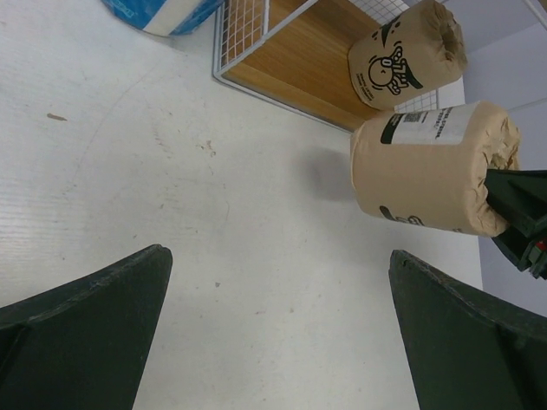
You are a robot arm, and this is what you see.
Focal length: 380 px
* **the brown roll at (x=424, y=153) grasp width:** 11.2 cm
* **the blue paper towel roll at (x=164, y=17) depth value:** 30.6 cm
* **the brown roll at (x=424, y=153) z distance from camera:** 29.7 cm
